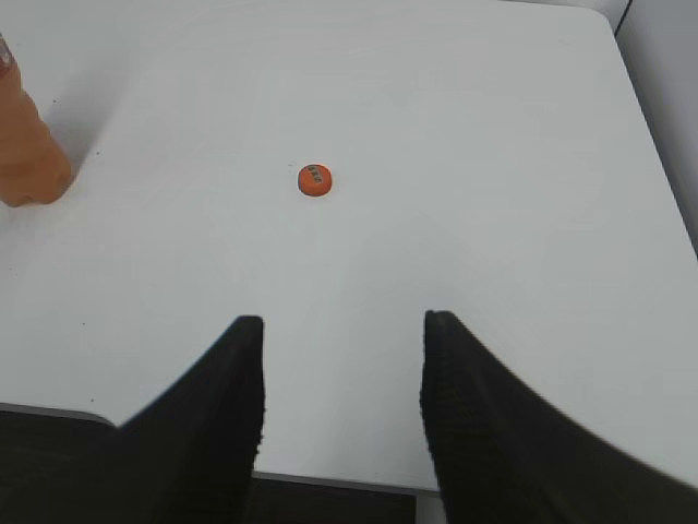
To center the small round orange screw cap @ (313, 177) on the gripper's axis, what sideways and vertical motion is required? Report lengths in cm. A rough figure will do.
left 2, down 6

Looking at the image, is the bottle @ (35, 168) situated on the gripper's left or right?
left

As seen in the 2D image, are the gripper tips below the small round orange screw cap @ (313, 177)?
yes

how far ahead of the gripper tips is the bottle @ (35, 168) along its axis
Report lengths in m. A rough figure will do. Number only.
0.32

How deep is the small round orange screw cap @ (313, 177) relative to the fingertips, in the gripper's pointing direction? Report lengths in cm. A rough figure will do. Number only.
35

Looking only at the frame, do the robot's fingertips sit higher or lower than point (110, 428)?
higher

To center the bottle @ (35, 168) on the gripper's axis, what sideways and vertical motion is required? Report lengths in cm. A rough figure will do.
left 24, down 5

